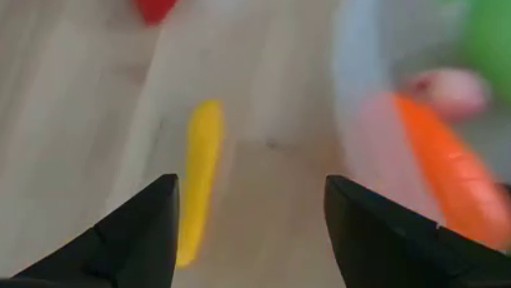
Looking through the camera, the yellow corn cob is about 159 mm away.
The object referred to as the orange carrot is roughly 60 mm long.
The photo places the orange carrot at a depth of 136 mm.
